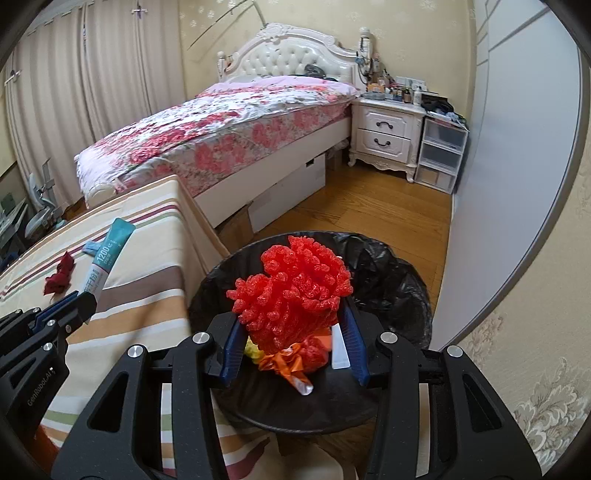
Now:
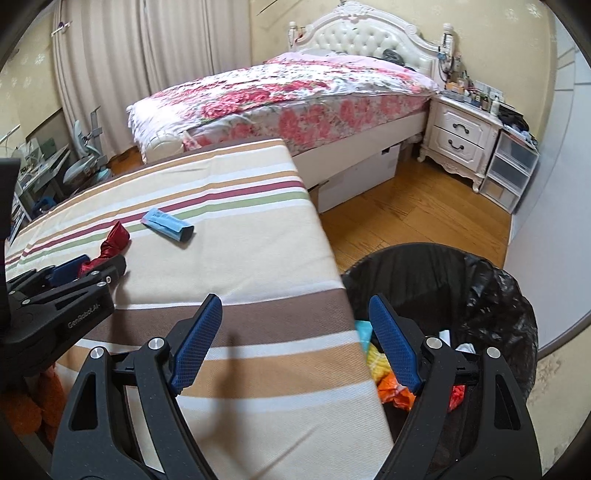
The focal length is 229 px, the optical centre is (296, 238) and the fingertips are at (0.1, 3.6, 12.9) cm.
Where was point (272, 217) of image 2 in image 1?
[150, 231]
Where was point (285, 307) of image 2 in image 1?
[142, 282]
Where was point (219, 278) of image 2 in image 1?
[116, 273]
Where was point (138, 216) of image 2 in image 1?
[80, 247]
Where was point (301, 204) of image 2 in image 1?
[170, 219]
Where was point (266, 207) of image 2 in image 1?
[148, 226]
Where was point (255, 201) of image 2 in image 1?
[145, 223]
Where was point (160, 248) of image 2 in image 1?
[90, 264]
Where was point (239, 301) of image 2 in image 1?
[121, 284]
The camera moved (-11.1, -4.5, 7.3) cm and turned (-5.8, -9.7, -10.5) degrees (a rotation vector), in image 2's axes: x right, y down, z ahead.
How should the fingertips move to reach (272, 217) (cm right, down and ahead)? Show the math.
Same point in image 1: (150, 231)
Lens distortion: too large to triangulate
Estimated depth ~ 19.0 cm
Right of the camera = (x - centre x) * depth / focal length = (272 - 296) * 19.0 / 229 = -2.0 cm
Down from the camera = (y - centre y) * depth / focal length = (217 - 238) * 19.0 / 229 = -1.7 cm
Offset = (right, down, depth) - fingertips = (-2.0, -1.7, 19.0) - (0.1, 3.6, 12.9) = (-2.1, -5.3, 6.1) cm
If I closed now, would that point be between the fingertips? no
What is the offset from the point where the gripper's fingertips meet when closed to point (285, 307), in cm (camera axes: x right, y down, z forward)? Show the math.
Same point in image 1: (142, 282)
Lens distortion: too large to triangulate
Estimated depth ~ 13.4 cm
Right of the camera ~ -0.6 cm
Down from the camera ~ 4.2 cm
Offset = (right, down, depth) - fingertips = (-0.6, 4.2, 13.4) - (0.1, 3.6, 12.9) = (-0.7, 0.6, 0.5) cm
If I closed now, would that point be between the fingertips? yes
